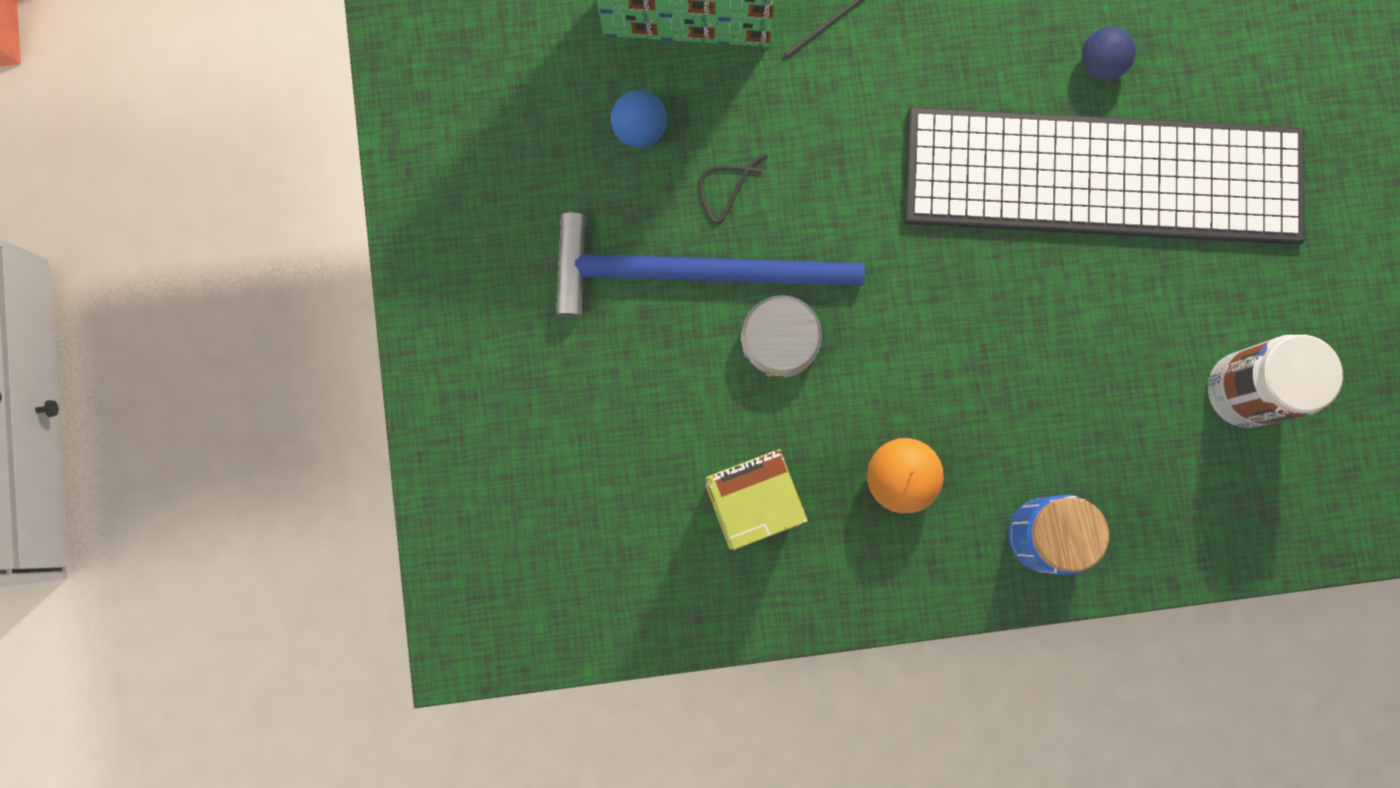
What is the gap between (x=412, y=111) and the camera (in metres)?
1.346

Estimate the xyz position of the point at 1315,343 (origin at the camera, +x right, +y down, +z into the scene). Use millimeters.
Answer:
(600, -49, 1176)

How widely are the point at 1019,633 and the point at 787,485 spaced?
96.0 cm

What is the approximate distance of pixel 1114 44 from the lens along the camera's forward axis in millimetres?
1294

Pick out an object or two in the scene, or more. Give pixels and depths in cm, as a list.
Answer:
- jar (1058, 534): 118.7 cm

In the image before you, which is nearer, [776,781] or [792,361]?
[792,361]

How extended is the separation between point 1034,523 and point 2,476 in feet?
4.771

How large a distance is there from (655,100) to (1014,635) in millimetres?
1072

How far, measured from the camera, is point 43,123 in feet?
6.586

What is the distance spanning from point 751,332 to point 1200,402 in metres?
0.493

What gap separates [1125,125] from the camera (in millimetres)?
1327

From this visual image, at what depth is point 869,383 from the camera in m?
1.307

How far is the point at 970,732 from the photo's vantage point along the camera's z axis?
1884 mm

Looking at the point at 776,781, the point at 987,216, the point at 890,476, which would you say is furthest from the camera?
the point at 776,781

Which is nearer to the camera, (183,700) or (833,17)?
(833,17)

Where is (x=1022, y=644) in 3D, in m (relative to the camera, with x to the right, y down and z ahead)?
(0.508, 0.395, 1.900)

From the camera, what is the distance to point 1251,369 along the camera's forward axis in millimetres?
1197

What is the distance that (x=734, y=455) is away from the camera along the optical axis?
129.8cm
